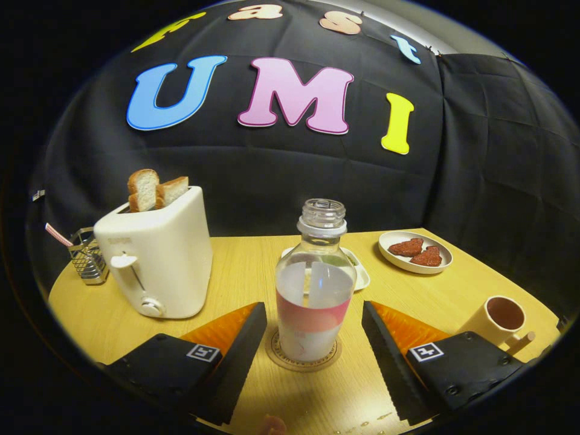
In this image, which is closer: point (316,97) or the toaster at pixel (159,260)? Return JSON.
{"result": "toaster at pixel (159,260)"}
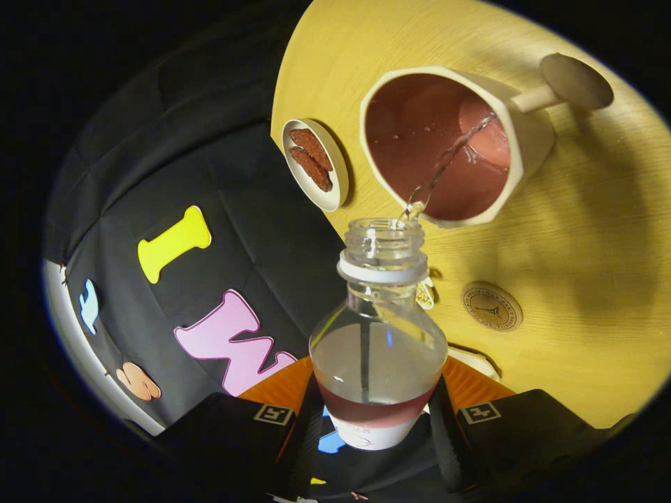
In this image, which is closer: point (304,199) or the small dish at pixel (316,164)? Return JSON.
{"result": "small dish at pixel (316,164)"}
